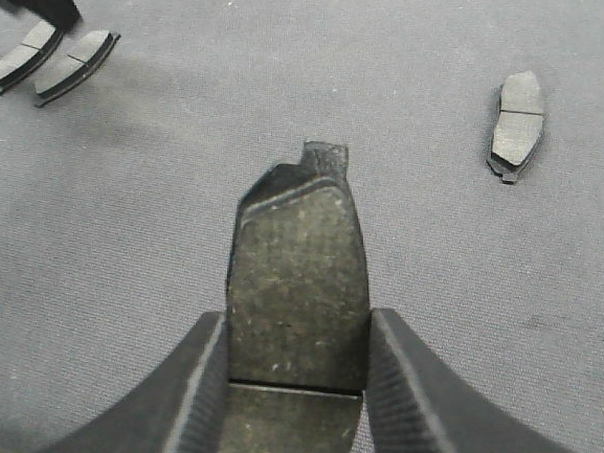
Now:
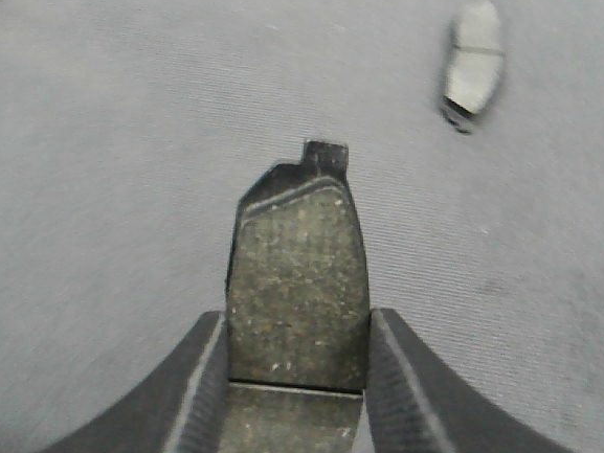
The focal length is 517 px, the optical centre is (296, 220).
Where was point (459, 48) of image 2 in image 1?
[503, 111]
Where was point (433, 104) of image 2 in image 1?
[480, 158]
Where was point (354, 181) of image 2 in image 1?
[406, 222]
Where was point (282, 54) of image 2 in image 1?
[343, 113]
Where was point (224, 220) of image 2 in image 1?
hidden
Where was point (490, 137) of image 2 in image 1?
[533, 188]
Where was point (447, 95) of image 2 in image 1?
[492, 150]
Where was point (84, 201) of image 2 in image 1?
[166, 230]
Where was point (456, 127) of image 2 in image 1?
[501, 178]
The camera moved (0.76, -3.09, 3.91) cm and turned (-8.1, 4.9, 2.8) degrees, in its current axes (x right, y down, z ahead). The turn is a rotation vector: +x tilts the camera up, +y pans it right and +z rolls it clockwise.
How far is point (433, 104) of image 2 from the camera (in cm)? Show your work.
In image 1: (480, 158)
Lens distortion: small
Corrected for the turn = (480, 158) rotated by (8.1, -4.9, -2.8) degrees = (431, 77)
Disparity in y = 77 - 104 = -27 px
Pixels from centre = 77 - 220 = -143 px
Depth = (focal length * move down - pixels from centre * move ahead) / disparity = (517 * (-3.09) - (-143) * 3.91) / (-27) = (-1597.53 - (-559.13)) / (-27) = -1038.4 / (-27) = 38.5 cm
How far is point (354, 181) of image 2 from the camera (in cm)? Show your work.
In image 1: (406, 222)
Lens distortion: small
Corrected for the turn = (406, 222) rotated by (8.1, -4.9, -2.8) degrees = (360, 145)
Disparity in y = 145 - 181 = -36 px
Pixels from centre = 145 - 220 = -75 px
Depth = (focal length * move down - pixels from centre * move ahead) / disparity = (517 * (-3.09) - (-75) * 3.91) / (-36) = (-1597.53 - (-293.25)) / (-36) = -1304.28 / (-36) = 36.2 cm
